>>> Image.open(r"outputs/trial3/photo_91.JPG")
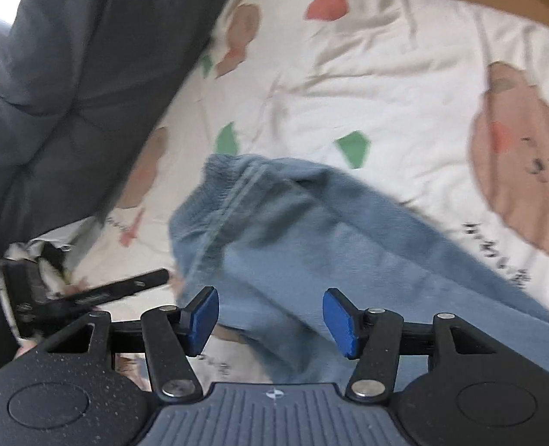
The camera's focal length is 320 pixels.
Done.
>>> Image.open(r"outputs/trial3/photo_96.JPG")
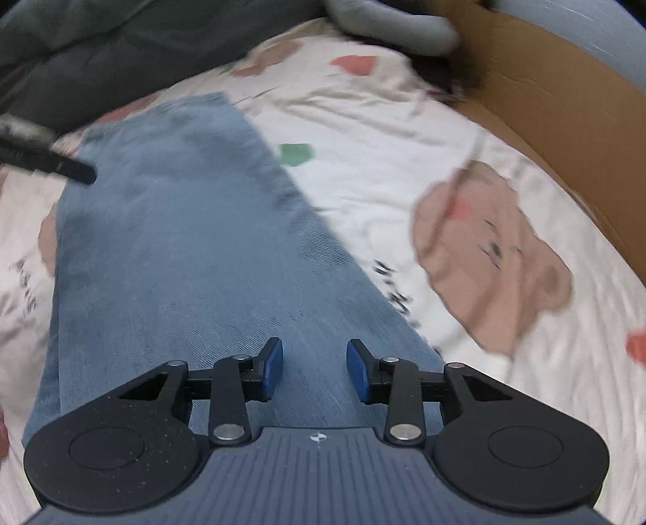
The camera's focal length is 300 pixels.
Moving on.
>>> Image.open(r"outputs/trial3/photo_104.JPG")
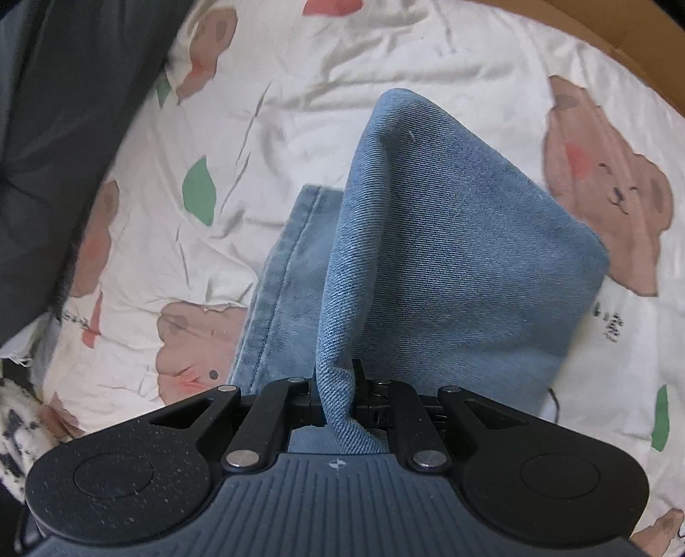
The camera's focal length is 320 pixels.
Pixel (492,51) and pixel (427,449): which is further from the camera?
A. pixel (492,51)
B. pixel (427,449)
A

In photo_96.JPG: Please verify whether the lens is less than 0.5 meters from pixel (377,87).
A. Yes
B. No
A

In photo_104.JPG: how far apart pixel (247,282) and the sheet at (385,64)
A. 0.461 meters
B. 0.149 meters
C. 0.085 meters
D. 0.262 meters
D

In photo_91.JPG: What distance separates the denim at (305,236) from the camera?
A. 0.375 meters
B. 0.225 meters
A

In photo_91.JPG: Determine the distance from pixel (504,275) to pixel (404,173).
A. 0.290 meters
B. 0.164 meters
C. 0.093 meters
B

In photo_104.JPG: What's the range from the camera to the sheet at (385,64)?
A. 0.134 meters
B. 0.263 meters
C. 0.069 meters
B

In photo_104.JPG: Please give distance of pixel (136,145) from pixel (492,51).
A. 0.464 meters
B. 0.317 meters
A

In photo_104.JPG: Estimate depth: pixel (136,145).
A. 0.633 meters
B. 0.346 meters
B

